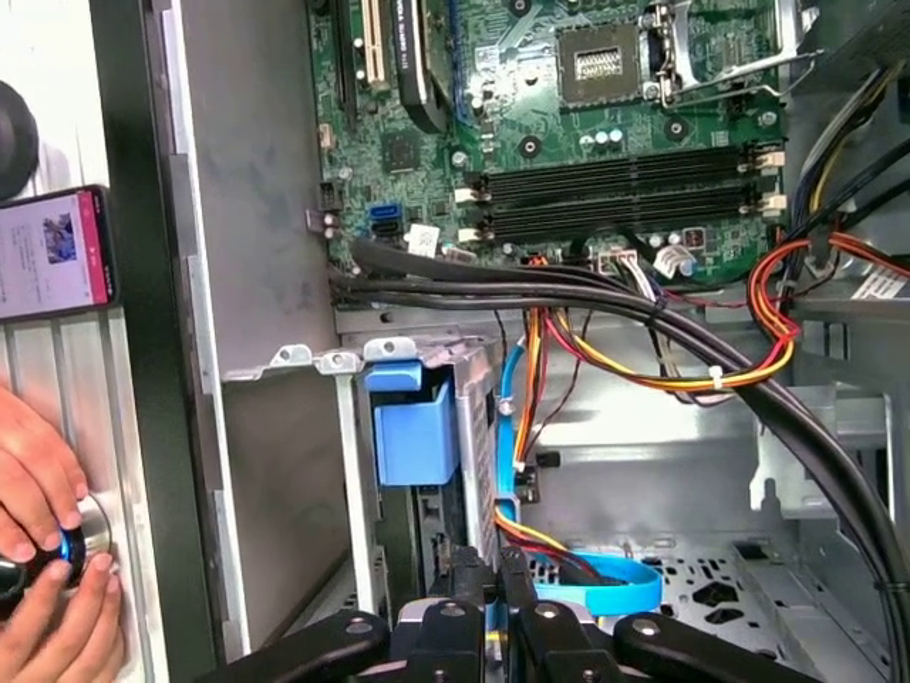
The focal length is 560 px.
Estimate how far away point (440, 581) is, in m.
0.186
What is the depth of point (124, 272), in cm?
17.6
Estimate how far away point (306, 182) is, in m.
0.311
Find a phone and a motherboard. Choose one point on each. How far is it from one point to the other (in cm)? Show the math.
Phone: pixel (59, 271), depth: about 36.9 cm
Motherboard: pixel (498, 131), depth: about 30.4 cm
Offset in the image plane: about 29.4 cm
Depth offset = 36.9 - 30.4 = 6.5 cm
Distance = sqrt(offset in the image plane^2 + depth offset^2) = sqrt(29.4^2 + 6.5^2) = 30.1 cm
